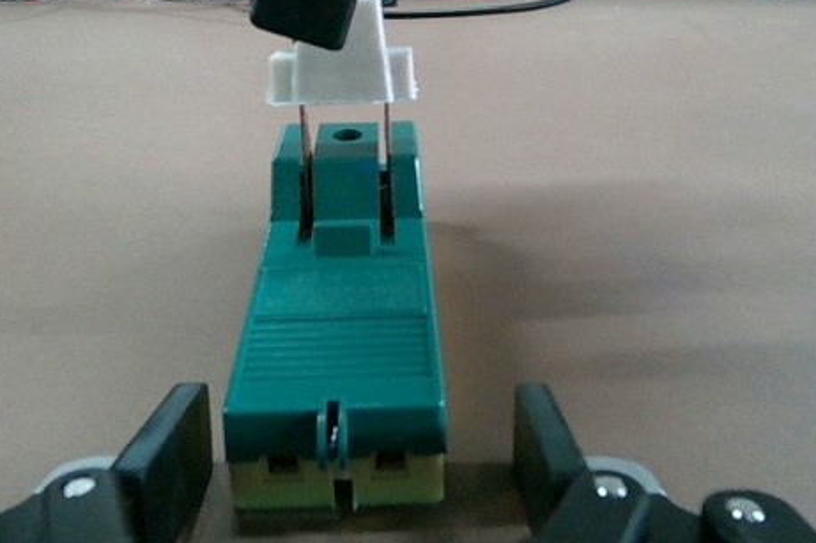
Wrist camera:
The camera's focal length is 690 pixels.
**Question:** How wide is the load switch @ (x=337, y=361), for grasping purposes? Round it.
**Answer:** 4 centimetres.

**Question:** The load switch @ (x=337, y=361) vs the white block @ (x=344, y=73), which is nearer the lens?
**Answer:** The load switch.

